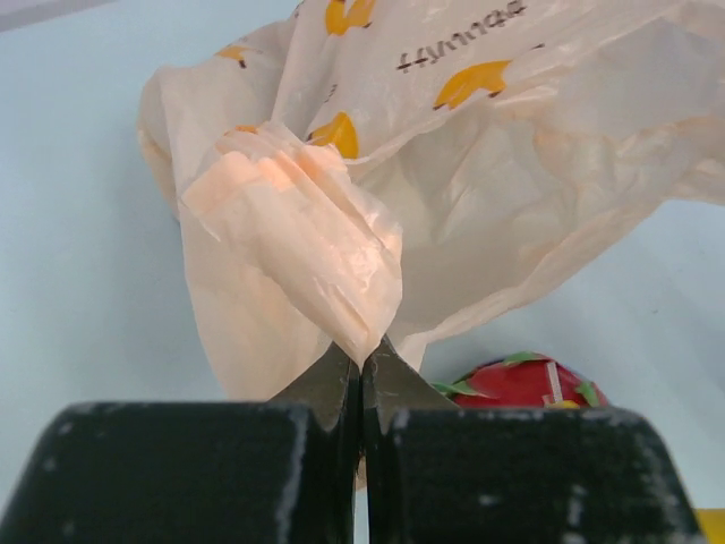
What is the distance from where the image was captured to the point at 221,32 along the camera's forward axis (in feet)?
1.386

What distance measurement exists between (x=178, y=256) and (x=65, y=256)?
0.266 feet

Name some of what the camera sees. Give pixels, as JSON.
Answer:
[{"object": "peach-orange plastic bag", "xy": [499, 193]}]

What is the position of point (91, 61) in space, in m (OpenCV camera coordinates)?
(-0.249, -0.184, 0.383)

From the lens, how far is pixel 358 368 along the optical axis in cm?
9.8

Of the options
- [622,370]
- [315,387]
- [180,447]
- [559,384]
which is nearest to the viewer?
[180,447]

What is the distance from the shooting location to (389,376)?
3.62 inches

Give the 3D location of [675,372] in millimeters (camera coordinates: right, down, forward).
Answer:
(292, 99, 413)

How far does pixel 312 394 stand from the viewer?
8.2 cm

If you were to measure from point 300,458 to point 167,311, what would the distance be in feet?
1.078

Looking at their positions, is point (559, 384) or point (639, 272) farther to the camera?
point (639, 272)

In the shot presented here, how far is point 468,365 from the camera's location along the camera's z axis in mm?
366

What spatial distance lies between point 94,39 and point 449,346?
0.420m

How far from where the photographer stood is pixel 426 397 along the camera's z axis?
0.265ft

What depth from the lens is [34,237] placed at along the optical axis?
32.4cm

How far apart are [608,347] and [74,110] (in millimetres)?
519

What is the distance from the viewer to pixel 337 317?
0.360 feet

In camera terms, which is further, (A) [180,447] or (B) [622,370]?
(B) [622,370]
